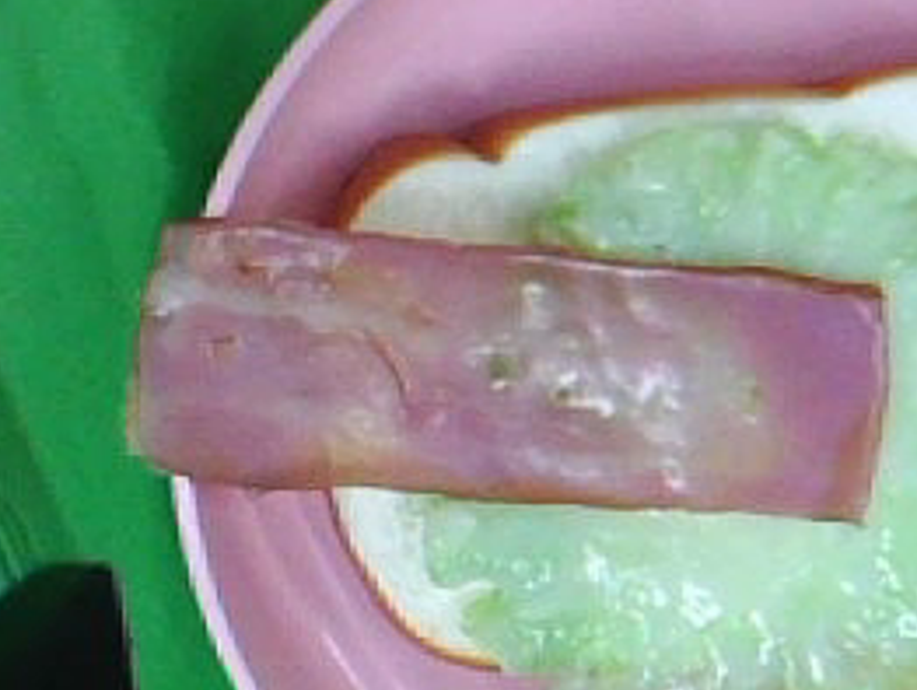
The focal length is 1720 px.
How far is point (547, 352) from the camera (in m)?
0.28
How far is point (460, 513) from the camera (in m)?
0.30
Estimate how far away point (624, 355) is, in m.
0.29
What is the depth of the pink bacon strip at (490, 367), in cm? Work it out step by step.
True span ≈ 12.3 cm
Endpoints: (138, 347), (882, 390)
Span in pixels = √((882 − 138)² + (390 − 347)²) = 745 px
Distance from the camera = focal length × true span ÷ span in pixels = 1720 × 12.3 ÷ 745 = 28.4 cm
